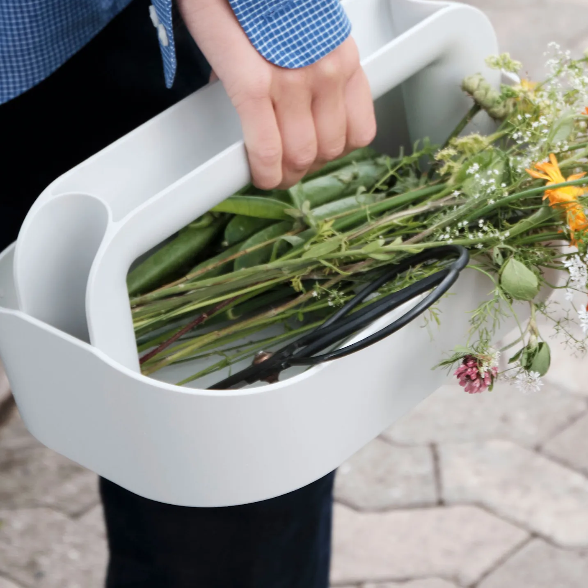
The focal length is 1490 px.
Estimate how far from the lens the shirt cuff is. In metres, please. Answer in JSON. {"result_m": 0.853}
